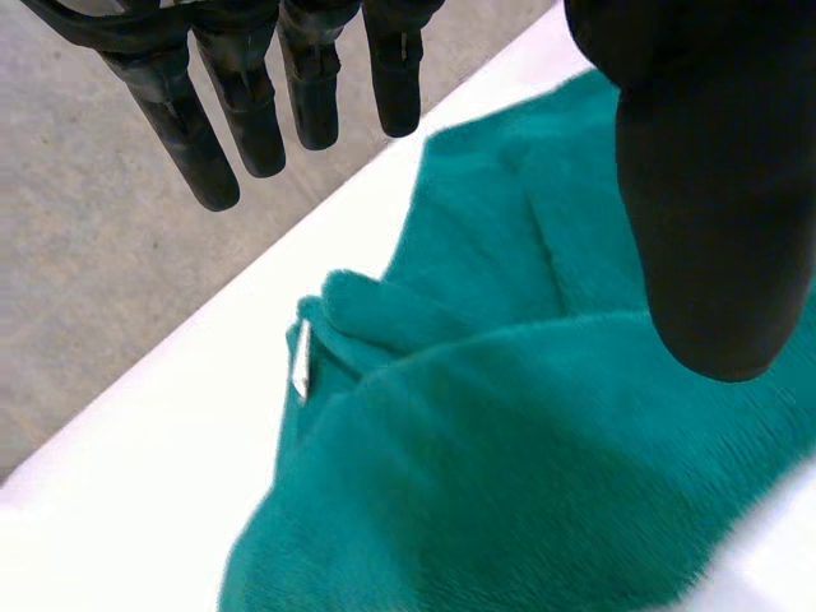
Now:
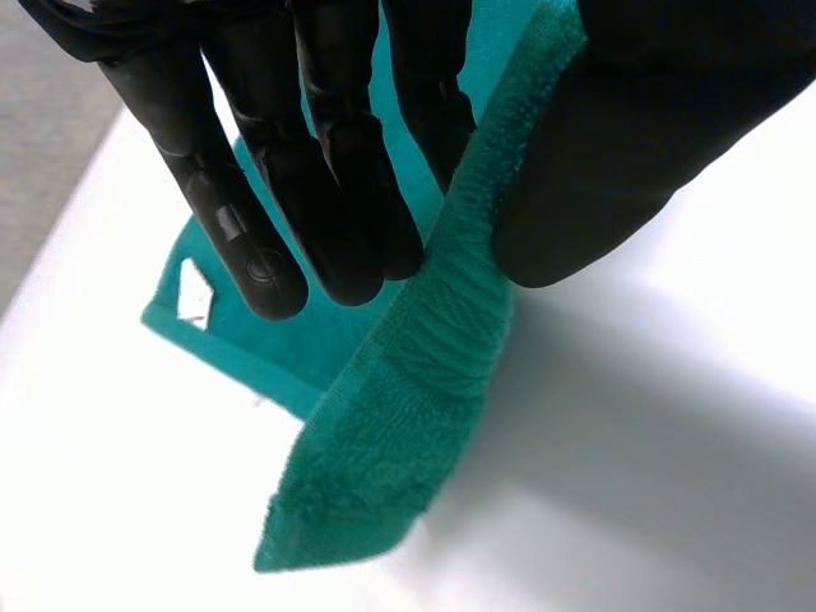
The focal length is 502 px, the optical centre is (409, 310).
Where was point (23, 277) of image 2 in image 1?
[102, 389]
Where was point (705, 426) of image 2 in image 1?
out of view
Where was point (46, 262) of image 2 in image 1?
[128, 384]
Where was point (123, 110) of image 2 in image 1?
[256, 260]
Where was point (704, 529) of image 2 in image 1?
out of view
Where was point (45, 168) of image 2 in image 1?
[166, 296]
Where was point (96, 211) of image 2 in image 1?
[191, 353]
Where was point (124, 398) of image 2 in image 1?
out of view
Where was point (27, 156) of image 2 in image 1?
[156, 282]
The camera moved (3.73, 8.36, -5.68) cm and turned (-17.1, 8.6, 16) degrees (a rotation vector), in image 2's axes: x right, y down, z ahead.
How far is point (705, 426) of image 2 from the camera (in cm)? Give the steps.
Same point in image 1: out of view, so can't triangulate
Estimated depth ~ 18.1 cm
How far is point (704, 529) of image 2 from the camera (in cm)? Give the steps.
Same point in image 1: out of view, so can't triangulate
Estimated depth ~ 17.1 cm
